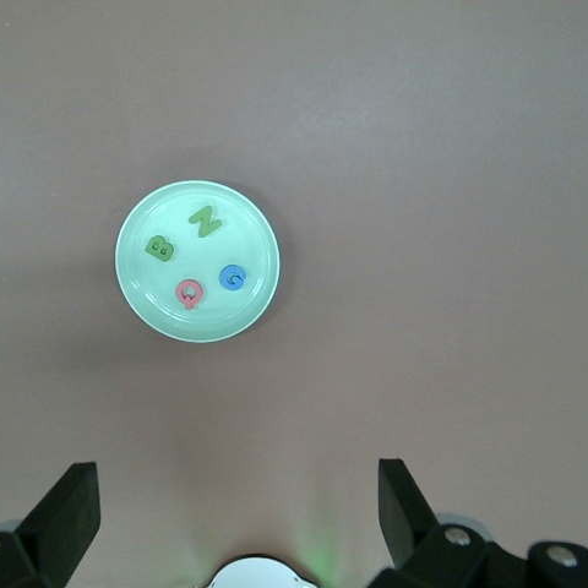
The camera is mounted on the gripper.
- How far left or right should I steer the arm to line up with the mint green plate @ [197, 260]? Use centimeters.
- left: 7.5 centimeters
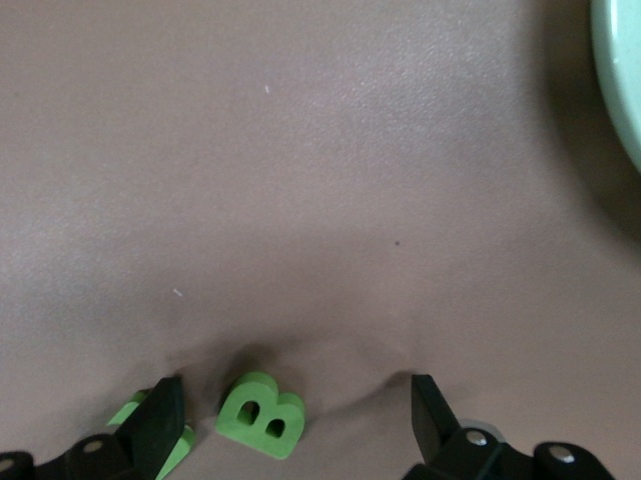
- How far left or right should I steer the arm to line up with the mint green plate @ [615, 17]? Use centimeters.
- right: 9.5 centimeters
